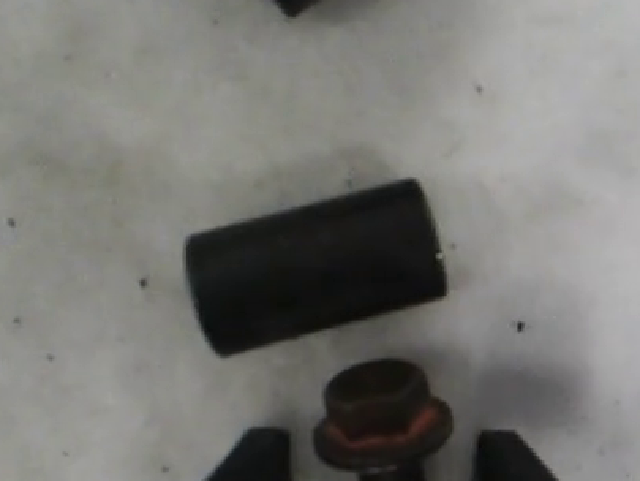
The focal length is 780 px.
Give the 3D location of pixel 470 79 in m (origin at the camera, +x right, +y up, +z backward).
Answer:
(0.022, 0.024, -0.114)

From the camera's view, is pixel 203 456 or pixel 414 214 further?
pixel 203 456

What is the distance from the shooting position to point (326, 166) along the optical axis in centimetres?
11.6

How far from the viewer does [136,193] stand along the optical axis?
11.7cm

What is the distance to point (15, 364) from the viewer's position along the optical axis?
121 millimetres

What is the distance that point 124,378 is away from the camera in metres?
0.121

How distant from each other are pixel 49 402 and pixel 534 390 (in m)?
0.075

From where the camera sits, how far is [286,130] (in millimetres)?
115

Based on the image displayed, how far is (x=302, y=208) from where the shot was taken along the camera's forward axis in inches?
4.27

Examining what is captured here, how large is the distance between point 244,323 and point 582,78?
6.1cm

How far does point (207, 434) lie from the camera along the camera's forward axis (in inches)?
4.80

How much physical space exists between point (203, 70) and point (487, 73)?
41 millimetres

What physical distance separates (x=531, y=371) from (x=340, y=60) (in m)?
0.056

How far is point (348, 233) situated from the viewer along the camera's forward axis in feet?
0.339

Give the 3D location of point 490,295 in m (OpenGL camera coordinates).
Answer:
(0.026, -0.008, -0.118)

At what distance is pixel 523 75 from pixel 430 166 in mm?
19

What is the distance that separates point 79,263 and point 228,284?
2.8 cm

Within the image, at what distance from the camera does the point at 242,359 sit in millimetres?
120

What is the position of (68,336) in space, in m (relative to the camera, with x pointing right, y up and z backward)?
(-0.038, -0.014, -0.120)
